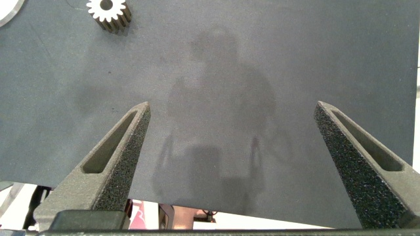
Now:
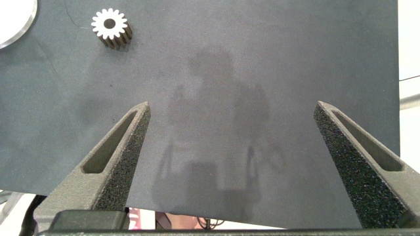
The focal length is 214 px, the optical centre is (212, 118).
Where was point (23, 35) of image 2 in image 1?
[14, 17]
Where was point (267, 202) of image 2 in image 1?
[272, 195]
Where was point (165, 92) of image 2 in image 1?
[166, 80]
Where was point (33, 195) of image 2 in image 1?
[32, 185]
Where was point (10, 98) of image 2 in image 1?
[4, 85]
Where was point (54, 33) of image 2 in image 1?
[48, 14]
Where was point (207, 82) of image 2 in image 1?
[211, 69]
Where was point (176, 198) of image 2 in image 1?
[178, 191]
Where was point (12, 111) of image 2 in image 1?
[6, 98]
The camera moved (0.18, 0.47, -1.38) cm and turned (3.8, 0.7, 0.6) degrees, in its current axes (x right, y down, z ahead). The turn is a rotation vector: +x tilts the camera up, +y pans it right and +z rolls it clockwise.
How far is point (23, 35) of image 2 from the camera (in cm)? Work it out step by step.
In image 1: (14, 17)
Lens distortion: small
Corrected for the turn = (14, 17) rotated by (-3.8, -0.7, -0.6) degrees = (14, 35)
Shift in x = 14 - 23 = -9 px, too small to triangulate
Depth by eye: about 27.3 cm
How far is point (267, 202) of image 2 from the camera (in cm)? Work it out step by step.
In image 1: (272, 195)
Lens distortion: small
Corrected for the turn = (272, 195) rotated by (-3.8, -0.7, -0.6) degrees = (272, 211)
Shift in y = 211 - 202 = 9 px, too small to triangulate
Depth by eye: about 26.5 cm
